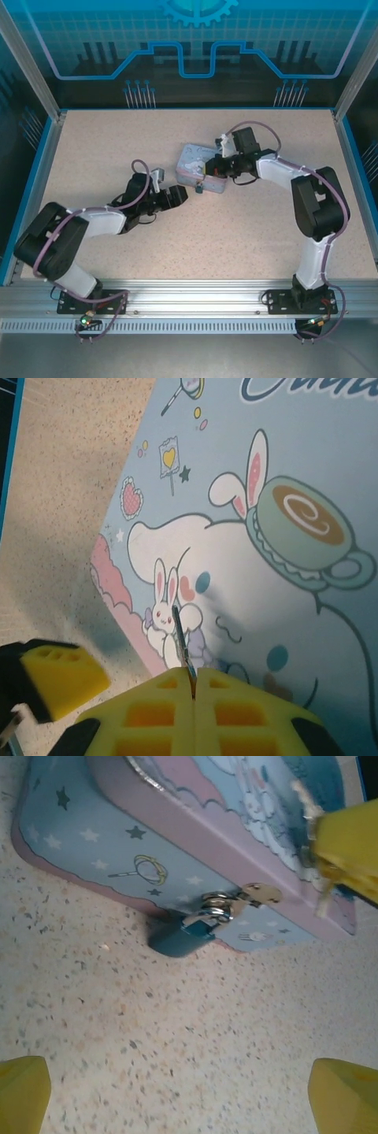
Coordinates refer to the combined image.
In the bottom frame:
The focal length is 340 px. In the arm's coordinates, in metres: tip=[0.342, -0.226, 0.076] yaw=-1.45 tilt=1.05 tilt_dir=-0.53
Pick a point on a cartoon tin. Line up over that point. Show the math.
Cartoon tin: pixel (96, 838)
Going straight down, the gripper lands at: (64, 1066)
Offset right in the image ≈ -0.019 m, after correcting for the viewing angle (in raw pixels, the point is right of the landing spot)
Offset up in the image ≈ 0.079 m
Image right, in the arm's axes = (cos(yaw), sin(yaw)) = (cos(-1.45), sin(-1.45)) = (0.121, -0.993)
Image up, in the arm's axes = (-sin(yaw), cos(yaw)) = (0.993, 0.121)
Move = offset right · image right + offset up · image up = -0.019 · (0.121, -0.993) + 0.079 · (0.993, 0.121) = (0.076, 0.028) m
New position = tip + move = (0.342, -0.226) + (0.076, 0.028) = (0.418, -0.198) m
Length of the move = √(0.076² + 0.028²) = 0.081 m
Lined up to begin with (within 0.02 m)? 0.081 ≥ 0.02, so no
